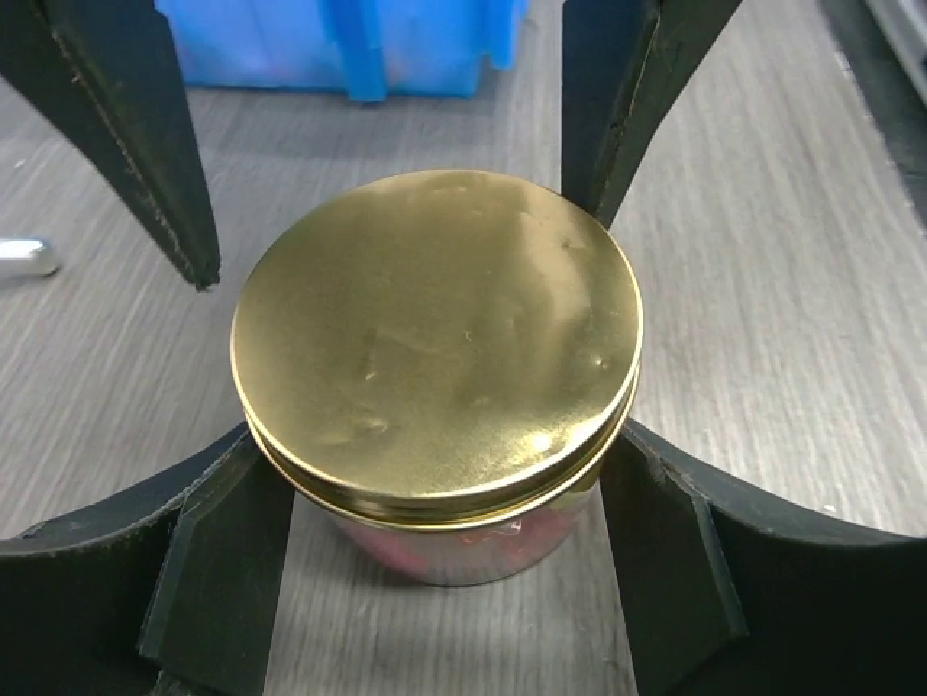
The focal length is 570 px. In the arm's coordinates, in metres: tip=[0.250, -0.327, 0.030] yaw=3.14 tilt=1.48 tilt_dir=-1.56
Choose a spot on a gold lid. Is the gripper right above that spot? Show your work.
Gold lid: at (436, 332)
Going straight down, the gripper lands at: (452, 420)
Error right in the picture ≈ 0.001 m
Error up in the picture ≈ -0.007 m (measured parallel to the ground, though from here the point appears above the landing spot)
Picture right, in the arm's axes = (cos(yaw), sin(yaw)) = (cos(3.14), sin(3.14)) = (-1.000, 0.002)
Picture up, in the arm's axes = (-sin(yaw), cos(yaw)) = (-0.002, -1.000)
Move = error right × picture right + error up × picture up = 0.001 × (-1.000, 0.002) + (-0.007) × (-0.002, -1.000) = (-0.001, 0.007) m
Goal = tip + move = (0.250, -0.327) + (-0.001, 0.007) = (0.249, -0.320) m
Distance to move = √((-0.001)² + 0.007²) = 0.007 m
Lined up (within 0.02 m)? 0.007 < 0.02, so yes
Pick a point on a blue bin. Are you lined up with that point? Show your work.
Blue bin: at (368, 50)
Going straight down, the gripper lands at: (452, 420)
Error right in the picture ≈ -0.035 m
Error up in the picture ≈ 0.167 m
Picture right, in the arm's axes = (cos(yaw), sin(yaw)) = (cos(3.14), sin(3.14)) = (-1.000, 0.002)
Picture up, in the arm's axes = (-sin(yaw), cos(yaw)) = (-0.002, -1.000)
Move = error right × picture right + error up × picture up = -0.035 × (-1.000, 0.002) + 0.167 × (-0.002, -1.000) = (0.035, -0.167) m
Goal = tip + move = (0.250, -0.327) + (0.035, -0.167) = (0.285, -0.494) m
Distance to move = √(0.035² + (-0.167)²) = 0.171 m
Lined up (within 0.02 m)? 0.171 ≥ 0.02, so no
